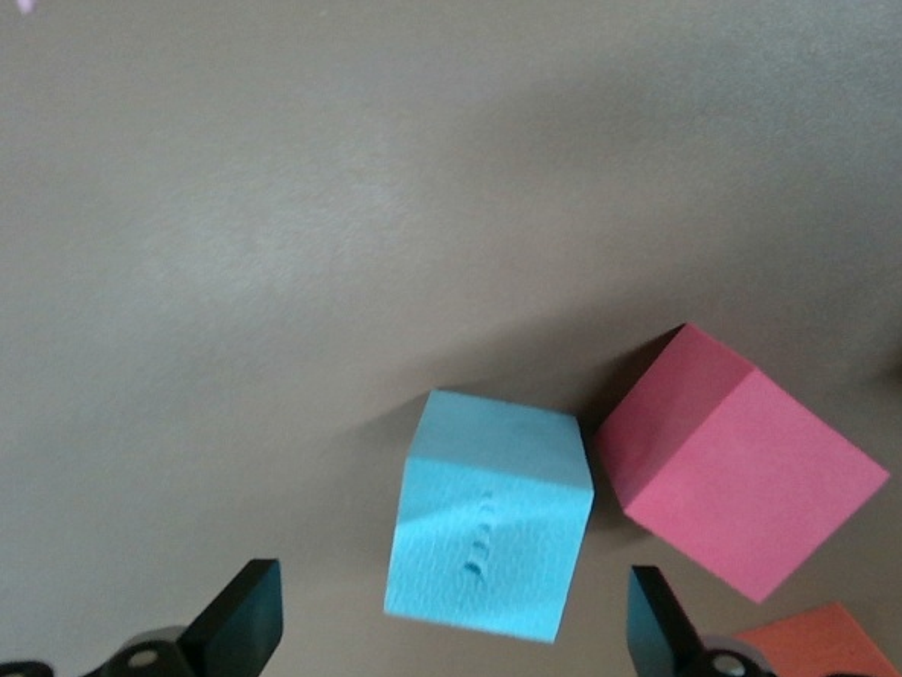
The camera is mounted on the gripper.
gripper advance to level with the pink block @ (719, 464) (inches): 0.8
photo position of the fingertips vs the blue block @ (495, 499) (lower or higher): lower
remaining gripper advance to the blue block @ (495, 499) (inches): 0.8
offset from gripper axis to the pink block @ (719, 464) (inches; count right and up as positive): +3.2, +1.3
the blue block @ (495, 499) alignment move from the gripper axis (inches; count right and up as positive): +0.4, +0.8
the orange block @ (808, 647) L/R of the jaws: right
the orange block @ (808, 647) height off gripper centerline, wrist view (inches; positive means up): -2.5
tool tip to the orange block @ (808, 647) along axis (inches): 3.3
